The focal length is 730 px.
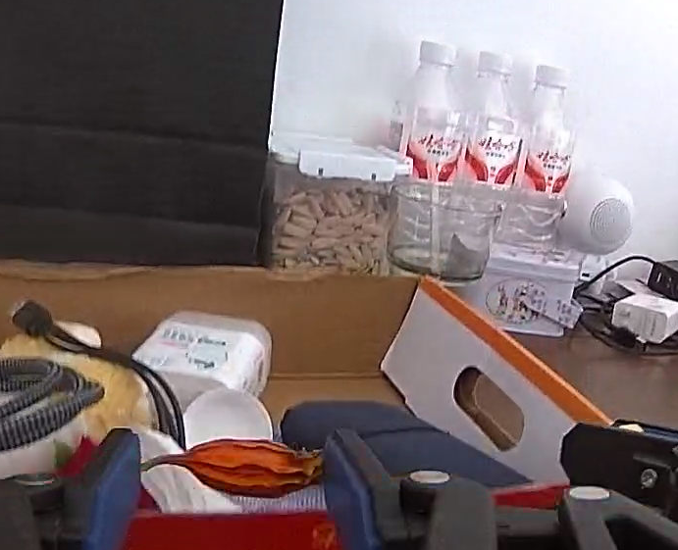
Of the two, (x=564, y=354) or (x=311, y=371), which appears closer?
(x=311, y=371)

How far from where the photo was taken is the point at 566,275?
2.006ft

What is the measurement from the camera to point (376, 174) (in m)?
0.570

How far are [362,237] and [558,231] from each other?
0.778 ft

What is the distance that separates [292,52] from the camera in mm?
639

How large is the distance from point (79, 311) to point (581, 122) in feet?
1.810

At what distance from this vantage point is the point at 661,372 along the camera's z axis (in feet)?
1.890

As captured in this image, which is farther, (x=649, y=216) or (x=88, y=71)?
(x=649, y=216)

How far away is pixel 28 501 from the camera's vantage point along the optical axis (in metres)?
0.090

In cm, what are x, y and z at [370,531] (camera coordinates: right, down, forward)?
(0.5, 3.7, 10.2)

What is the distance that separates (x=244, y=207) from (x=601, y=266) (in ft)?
1.278

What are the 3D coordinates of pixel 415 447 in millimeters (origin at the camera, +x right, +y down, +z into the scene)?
(34, 74, 310)

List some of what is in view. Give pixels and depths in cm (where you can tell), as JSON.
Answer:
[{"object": "orange dried flower", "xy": [251, 463]}, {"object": "black paper bag", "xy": [113, 71], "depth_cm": 50.3}, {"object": "seed jar", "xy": [327, 209], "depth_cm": 57.4}, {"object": "navy case", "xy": [398, 427], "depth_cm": 32.6}]

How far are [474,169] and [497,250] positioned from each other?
86mm

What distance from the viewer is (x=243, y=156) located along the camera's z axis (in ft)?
1.771

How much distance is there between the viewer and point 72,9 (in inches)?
19.06

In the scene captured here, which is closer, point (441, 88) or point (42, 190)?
point (42, 190)

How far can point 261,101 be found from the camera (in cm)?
52.9
